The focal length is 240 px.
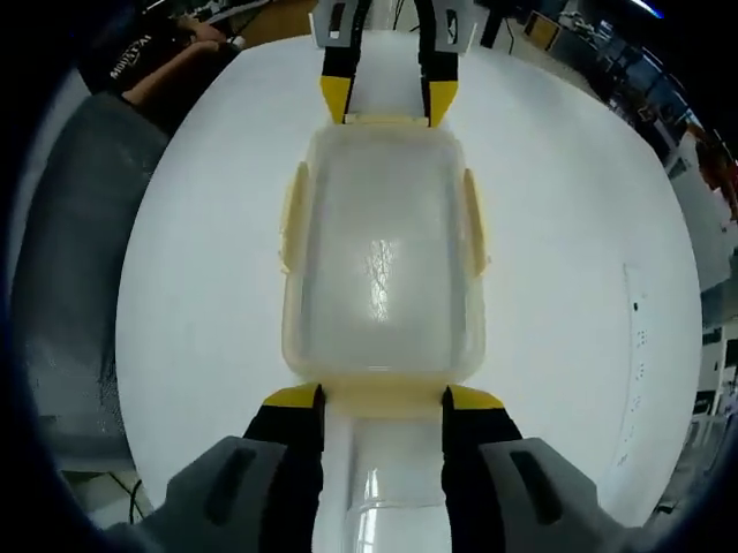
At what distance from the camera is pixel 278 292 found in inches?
6.17

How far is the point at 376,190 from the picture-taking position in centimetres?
15.0

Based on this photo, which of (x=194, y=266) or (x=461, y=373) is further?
(x=194, y=266)

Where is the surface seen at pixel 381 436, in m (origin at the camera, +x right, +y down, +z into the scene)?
(0.002, 0.103, 0.138)

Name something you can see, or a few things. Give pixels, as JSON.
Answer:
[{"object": "dark shirt", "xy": [148, 55]}, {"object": "white table", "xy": [600, 207]}]

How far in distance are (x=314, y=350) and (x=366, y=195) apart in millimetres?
100

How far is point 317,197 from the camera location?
0.15 meters

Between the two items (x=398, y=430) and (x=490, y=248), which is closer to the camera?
(x=398, y=430)

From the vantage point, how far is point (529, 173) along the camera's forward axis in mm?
191

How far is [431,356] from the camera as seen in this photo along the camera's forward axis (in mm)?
126

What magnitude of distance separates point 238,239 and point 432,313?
5.95 inches

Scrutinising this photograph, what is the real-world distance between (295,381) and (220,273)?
9.9cm

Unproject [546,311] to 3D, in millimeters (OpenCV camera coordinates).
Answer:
(133, 25, 160)

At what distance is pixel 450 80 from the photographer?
11.8cm

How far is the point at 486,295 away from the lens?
16.0 centimetres

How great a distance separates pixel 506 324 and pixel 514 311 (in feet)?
0.04

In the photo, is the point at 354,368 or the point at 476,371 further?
the point at 476,371

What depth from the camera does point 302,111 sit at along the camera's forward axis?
0.20 m
